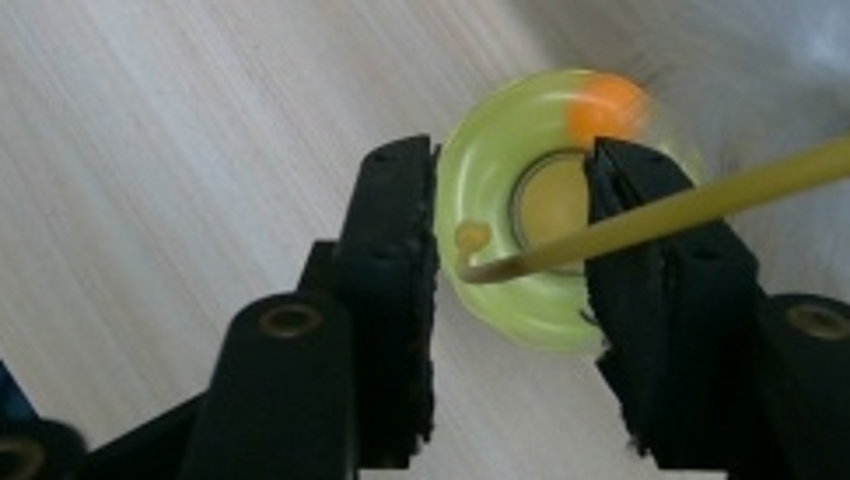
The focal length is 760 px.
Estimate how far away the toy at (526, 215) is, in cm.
23.8
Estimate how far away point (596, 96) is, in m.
0.229
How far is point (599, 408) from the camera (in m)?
0.279
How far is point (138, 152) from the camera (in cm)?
28.9
